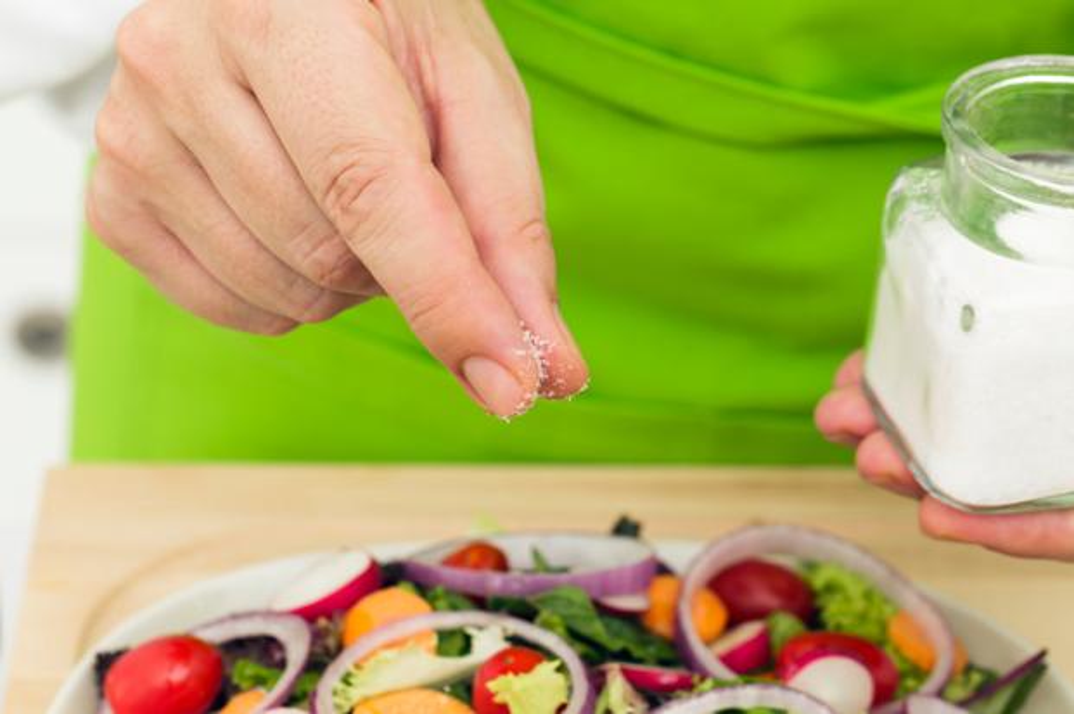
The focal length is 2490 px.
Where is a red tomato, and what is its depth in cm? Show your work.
Location: (841, 649)
Edges: (784, 645), (898, 673)
Size in pixels = √((898 − 784)² + (673 − 645)²) = 117 px
Physical size ≈ 3.2 cm
Distance = focal length × physical size ÷ size in pixels = 2490 × 3.2 ÷ 117 = 68.1 cm
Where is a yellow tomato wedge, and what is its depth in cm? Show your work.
Location: (386, 614)
Edges: (345, 618), (431, 611)
Size in pixels = √((431 − 345)² + (618 − 611)²) = 86 px
Physical size ≈ 2.4 cm
Distance = focal length × physical size ÷ size in pixels = 2490 × 2.4 ÷ 86 = 69.5 cm
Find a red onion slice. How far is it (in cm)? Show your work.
Location: (557, 548)
Edges: (403, 569), (658, 564)
Size in pixels = √((658 − 403)² + (569 − 564)²) = 255 px
Physical size ≈ 7.2 cm
Distance = focal length × physical size ÷ size in pixels = 2490 × 7.2 ÷ 255 = 70.3 cm
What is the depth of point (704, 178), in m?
0.754
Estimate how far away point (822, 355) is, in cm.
79.8
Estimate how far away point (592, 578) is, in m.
0.694
